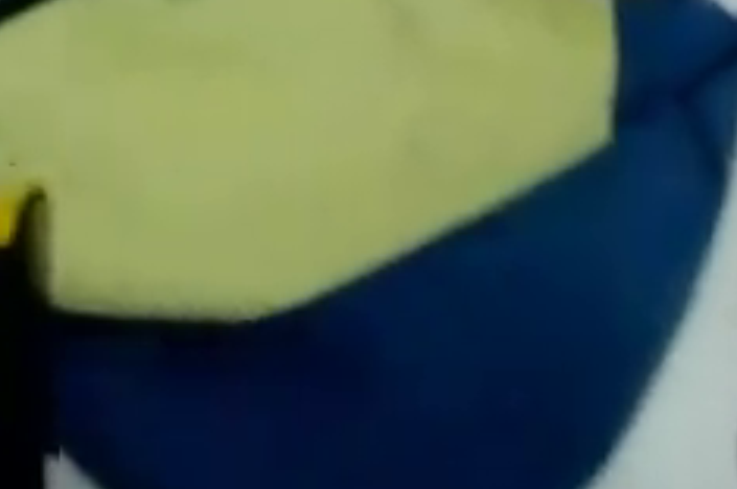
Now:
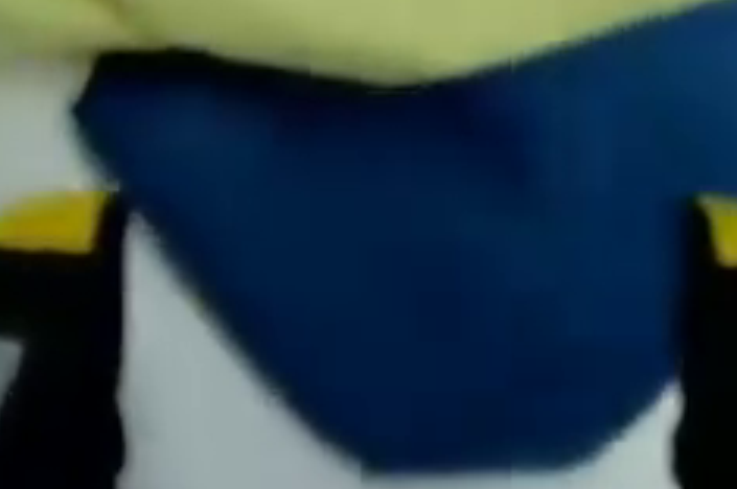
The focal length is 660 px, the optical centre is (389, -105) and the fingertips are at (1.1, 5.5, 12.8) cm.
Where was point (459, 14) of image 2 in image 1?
[305, 239]
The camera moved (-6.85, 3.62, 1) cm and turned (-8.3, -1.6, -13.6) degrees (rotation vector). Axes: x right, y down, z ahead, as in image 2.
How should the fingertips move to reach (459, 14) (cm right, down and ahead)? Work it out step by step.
Same point in image 1: (305, 239)
Lens distortion: too large to triangulate
Depth ≈ 20.0 cm
Right of the camera = (x − centre x) × depth / focal length = (459 − 389) × 20.0 / 660 = 2.1 cm
Down from the camera = (y − centre y) × depth / focal length = (14 − (-105)) × 20.0 / 660 = 3.6 cm
From the fingertips = (right, down, depth) − fingertips = (2.1, 3.6, 20.0) − (1.1, 5.5, 12.8) = (1.0, -1.9, 7.2) cm
Between the fingers? no
